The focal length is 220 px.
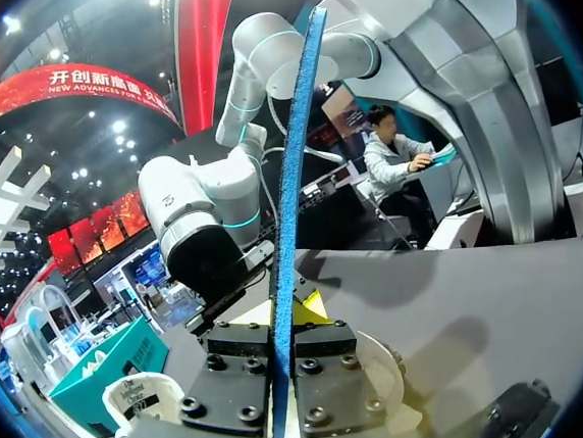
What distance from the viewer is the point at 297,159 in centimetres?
8.2

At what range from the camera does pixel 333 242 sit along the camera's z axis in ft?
8.814

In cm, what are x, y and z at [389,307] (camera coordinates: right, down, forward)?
(14.1, 12.6, 26.7)

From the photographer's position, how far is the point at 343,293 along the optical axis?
14.91 inches

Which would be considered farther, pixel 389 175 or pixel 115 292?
pixel 115 292

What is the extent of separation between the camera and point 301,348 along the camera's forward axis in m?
0.072

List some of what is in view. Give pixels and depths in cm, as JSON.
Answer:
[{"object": "insole", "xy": [290, 163], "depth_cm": 8.2}]

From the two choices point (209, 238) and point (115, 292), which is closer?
point (209, 238)

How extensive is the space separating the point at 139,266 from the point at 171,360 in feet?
18.243

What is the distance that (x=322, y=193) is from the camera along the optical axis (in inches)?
109.14

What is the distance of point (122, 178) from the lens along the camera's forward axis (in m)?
4.531

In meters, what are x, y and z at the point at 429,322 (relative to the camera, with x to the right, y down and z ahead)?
(0.163, 0.120, 0.194)

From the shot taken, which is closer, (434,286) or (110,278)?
(434,286)

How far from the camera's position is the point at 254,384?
0.055 metres

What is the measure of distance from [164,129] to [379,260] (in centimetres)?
568.5

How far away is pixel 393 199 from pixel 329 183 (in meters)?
1.433

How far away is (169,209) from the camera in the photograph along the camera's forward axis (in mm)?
235

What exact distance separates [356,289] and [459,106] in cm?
51.8
